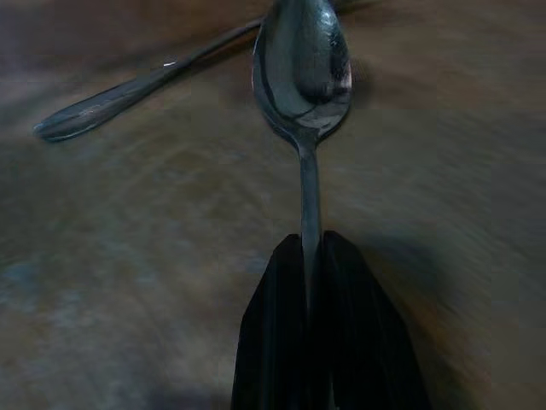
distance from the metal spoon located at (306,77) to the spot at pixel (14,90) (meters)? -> 0.141
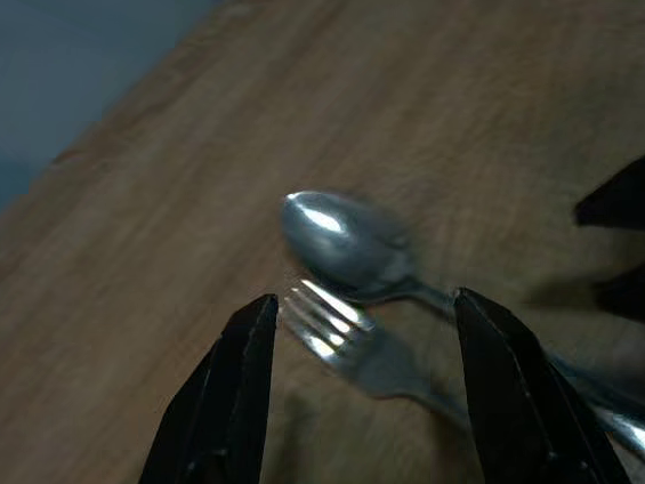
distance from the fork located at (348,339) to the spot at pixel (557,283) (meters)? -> 0.078
